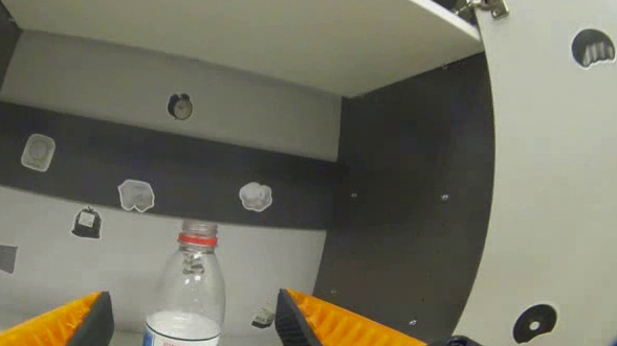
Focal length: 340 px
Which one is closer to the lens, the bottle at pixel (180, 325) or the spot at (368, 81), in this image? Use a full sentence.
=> In the comparison between the bottle at pixel (180, 325) and the spot at (368, 81), the closer to the camera is the bottle at pixel (180, 325).
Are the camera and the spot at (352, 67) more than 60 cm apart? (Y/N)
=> N.
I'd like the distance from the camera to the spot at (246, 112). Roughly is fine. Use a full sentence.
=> The spot at (246, 112) has a depth from the camera of 44 cm.
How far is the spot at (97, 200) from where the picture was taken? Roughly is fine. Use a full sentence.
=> Measured from the camera, the spot at (97, 200) is 34 cm away.
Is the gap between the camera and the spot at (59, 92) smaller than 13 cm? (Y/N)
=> N.
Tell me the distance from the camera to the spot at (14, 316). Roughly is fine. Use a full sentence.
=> Along the camera's viewing axis, the spot at (14, 316) is 28 cm out.
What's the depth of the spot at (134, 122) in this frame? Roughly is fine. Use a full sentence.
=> The spot at (134, 122) appears at a camera distance of 37 cm.
